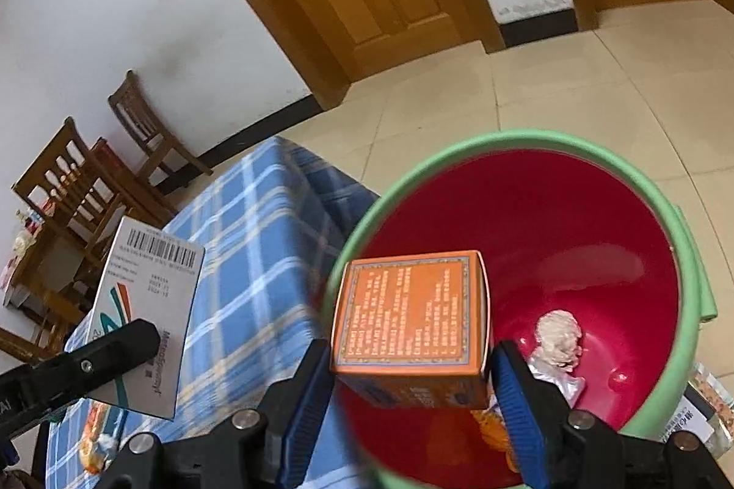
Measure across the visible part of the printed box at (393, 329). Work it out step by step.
Actual size ≈ 5.0 cm
Endpoints: (333, 329), (489, 329)
Size in the image = 489 - 333 = 156 px
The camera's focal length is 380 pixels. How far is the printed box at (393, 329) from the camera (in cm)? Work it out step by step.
Distance from the camera = focal length × actual size / size in the image = 380 × 5.0 / 156 = 12.2 cm
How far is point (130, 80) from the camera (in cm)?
159.8
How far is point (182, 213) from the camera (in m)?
0.428
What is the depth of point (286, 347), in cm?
20.2
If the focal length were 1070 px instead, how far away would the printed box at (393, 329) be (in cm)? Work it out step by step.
Distance from the camera = focal length × actual size / size in the image = 1070 × 5.0 / 156 = 34.3 cm
